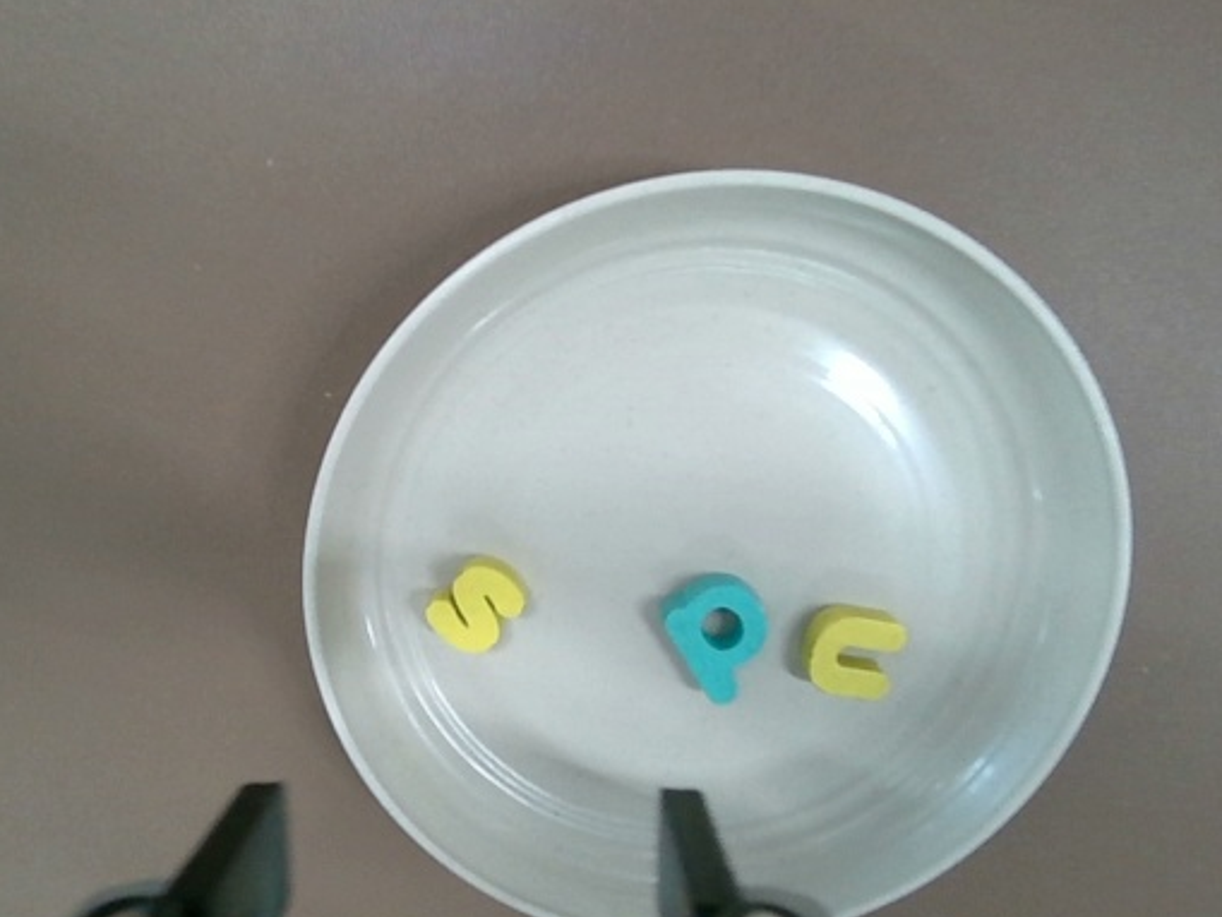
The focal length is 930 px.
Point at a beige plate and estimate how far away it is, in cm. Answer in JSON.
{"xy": [723, 397], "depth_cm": 23.0}
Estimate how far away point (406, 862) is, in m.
0.270
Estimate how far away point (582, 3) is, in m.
0.211
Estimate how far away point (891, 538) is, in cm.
24.0
